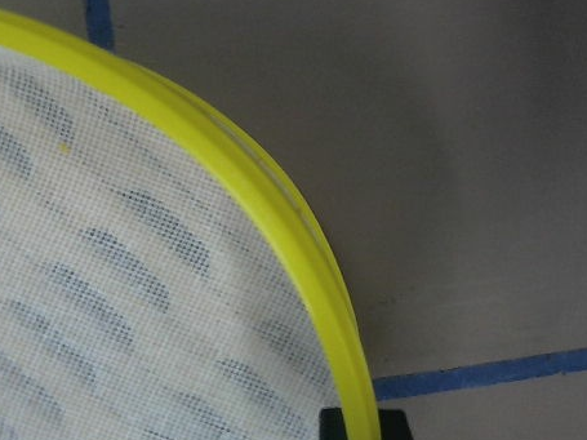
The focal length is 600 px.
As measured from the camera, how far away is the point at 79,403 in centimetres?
17.2

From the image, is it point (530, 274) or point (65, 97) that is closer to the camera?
point (65, 97)

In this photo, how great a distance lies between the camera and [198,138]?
129 millimetres

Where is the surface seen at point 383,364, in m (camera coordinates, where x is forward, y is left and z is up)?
(0.255, -0.039, -0.062)

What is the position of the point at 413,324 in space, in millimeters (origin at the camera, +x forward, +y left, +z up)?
(254, -51, -45)

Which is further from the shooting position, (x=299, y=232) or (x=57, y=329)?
(x=57, y=329)

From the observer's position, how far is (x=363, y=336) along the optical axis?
254 millimetres

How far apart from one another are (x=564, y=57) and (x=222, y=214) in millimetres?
170

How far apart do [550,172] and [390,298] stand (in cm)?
8.6

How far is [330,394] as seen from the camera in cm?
16.1

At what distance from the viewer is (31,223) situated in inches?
6.47

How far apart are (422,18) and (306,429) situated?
6.57 inches

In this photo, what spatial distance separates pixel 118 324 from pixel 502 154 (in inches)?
6.60

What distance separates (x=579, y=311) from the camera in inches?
10.03

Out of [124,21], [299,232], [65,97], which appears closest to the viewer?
[299,232]

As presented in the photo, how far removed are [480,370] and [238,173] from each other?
0.570 feet

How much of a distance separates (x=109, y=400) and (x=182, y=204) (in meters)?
0.061

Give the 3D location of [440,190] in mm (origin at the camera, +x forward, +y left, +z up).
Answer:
(249, -61, 12)

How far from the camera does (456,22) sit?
0.243m

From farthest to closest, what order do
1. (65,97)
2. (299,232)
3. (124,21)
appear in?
(124,21) → (65,97) → (299,232)

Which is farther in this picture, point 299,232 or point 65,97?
point 65,97

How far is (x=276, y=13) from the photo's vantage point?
242 mm

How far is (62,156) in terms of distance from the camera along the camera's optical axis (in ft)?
0.521
